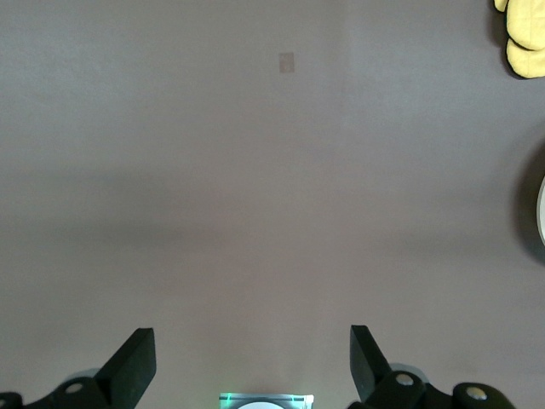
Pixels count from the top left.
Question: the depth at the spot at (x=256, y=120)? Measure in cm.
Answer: 53.6 cm

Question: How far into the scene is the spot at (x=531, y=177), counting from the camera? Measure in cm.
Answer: 57.9 cm

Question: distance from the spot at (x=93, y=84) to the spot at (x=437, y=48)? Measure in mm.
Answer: 547 mm

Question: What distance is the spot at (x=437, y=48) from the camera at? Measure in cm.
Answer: 51.9 cm

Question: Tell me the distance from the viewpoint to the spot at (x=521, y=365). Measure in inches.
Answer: 26.8 in

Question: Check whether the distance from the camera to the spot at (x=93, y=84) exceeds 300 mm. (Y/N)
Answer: Y

